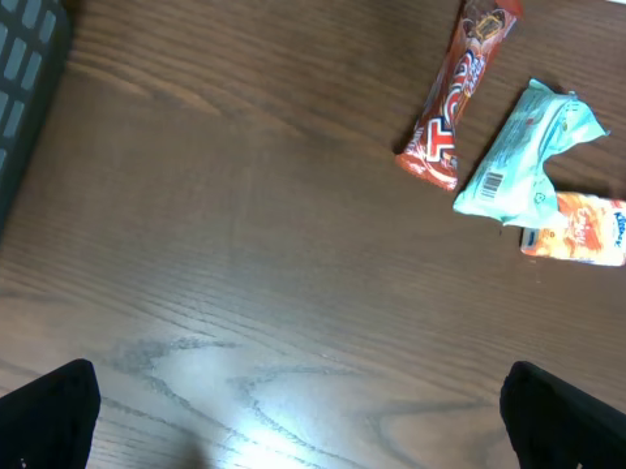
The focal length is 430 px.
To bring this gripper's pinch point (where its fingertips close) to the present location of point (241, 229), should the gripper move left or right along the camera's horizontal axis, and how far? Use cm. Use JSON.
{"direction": "left", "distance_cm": 5.6}

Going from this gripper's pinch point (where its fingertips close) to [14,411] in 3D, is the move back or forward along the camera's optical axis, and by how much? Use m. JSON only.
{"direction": "back", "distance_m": 0.027}

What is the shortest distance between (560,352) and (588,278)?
69 millimetres

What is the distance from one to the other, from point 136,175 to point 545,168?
350mm

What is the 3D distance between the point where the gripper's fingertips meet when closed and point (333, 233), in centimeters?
26.8

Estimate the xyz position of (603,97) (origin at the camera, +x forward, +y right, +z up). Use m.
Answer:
(0.374, 0.253, 0.120)

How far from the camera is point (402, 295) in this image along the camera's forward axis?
14.34 inches

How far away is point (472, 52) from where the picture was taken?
1.118 ft

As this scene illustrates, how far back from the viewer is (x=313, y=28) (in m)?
0.36

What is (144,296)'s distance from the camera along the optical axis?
35.1cm

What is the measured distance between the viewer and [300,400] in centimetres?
35.9

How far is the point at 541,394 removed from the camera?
0.08 m

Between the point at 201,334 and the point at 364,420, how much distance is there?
15.7cm

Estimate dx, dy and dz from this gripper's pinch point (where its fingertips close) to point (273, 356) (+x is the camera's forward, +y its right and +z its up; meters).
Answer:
(0.263, -0.030, -0.069)

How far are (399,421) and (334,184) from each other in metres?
0.21

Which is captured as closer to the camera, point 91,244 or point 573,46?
point 91,244

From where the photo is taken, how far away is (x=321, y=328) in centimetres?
36.0

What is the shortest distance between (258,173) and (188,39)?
12.8 centimetres

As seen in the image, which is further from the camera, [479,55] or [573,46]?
[573,46]

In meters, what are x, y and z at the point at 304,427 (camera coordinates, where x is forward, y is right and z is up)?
(0.360, -0.008, -0.165)

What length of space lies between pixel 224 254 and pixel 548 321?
0.935ft

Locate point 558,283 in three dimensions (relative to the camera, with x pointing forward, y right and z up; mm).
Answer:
(372, 213, -43)

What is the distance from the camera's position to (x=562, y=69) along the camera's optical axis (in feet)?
1.22

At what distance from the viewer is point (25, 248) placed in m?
0.34
